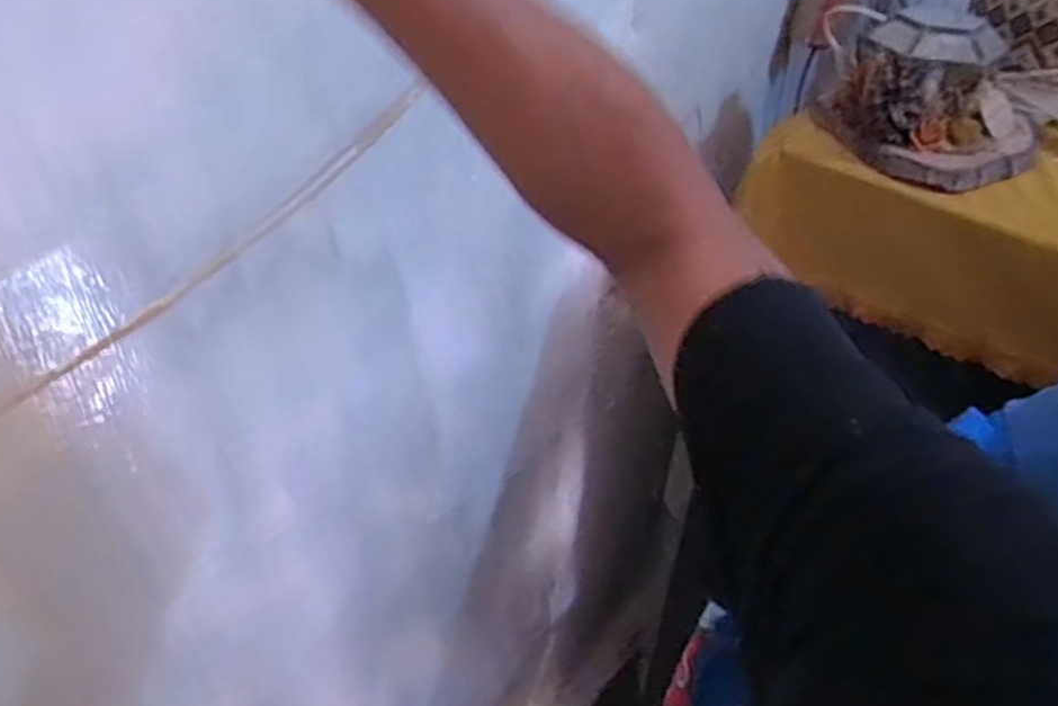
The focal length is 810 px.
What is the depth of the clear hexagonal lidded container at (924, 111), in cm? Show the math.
Edges: (815, 116), (1031, 118)
Actual size ≈ 18.6 cm
Size in the image = √((1031 - 815)² + (118 - 116)²) = 216 px
Depth = focal length × actual size / size in the image = 810 × 18.6 / 216 = 69.8 cm
